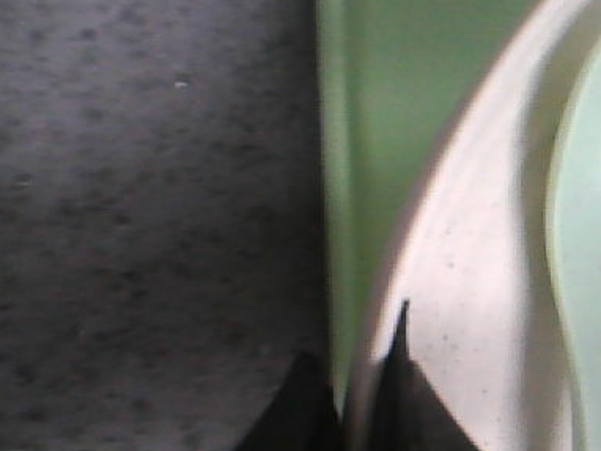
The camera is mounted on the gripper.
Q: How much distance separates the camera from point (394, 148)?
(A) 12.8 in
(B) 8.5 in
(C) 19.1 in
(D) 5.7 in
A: B
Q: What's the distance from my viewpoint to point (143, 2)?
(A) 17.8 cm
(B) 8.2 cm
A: A
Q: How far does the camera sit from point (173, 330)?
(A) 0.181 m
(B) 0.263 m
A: A
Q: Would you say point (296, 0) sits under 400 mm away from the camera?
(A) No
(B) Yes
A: B
